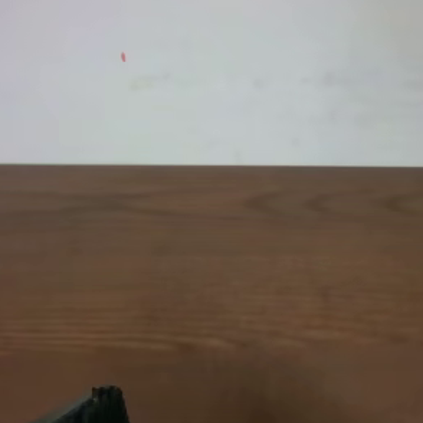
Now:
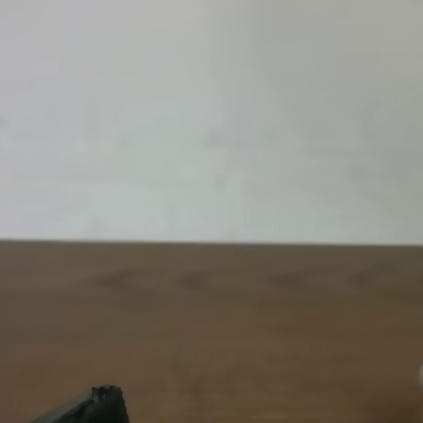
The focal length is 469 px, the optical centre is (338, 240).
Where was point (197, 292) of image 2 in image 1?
[320, 214]
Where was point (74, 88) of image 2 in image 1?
[218, 44]
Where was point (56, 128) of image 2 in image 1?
[206, 77]
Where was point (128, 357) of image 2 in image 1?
[276, 267]
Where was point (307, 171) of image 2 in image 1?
[411, 105]
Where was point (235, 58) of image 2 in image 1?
[350, 7]
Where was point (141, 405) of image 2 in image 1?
[289, 303]
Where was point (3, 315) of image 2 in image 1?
[188, 231]
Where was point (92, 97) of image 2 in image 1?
[233, 50]
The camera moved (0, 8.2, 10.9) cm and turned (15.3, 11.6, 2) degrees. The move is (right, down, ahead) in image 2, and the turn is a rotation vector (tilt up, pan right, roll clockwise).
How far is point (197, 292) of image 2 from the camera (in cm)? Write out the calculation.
Match in image 1: (320, 214)
Lens distortion: small
Without the rotation = (320, 214) rotated by (-15.3, -11.6, -2) degrees = (222, 345)
Disparity in y = 345 - 292 = 53 px
Pixels from centre = 345 - 240 = 105 px
Depth = (focal length * move down - pixels from centre * move ahead) / disparity = (469 * 8.2 - 105 * 10.9) / 53 = (3845.8 - 1144.5) / 53 = 2701.3 / 53 = 51.0 cm
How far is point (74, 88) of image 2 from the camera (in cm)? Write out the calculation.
Match in image 1: (218, 44)
Lens distortion: small
Without the rotation = (218, 44) rotated by (-15.3, -11.6, -2) degrees = (118, 176)
Disparity in y = 176 - 88 = 88 px
Pixels from centre = 176 - 240 = -64 px
Depth = (focal length * move down - pixels from centre * move ahead) / disparity = (469 * 8.2 - (-64) * 10.9) / 88 = (3845.8 - (-697.6)) / 88 = 4543.4 / 88 = 51.6 cm
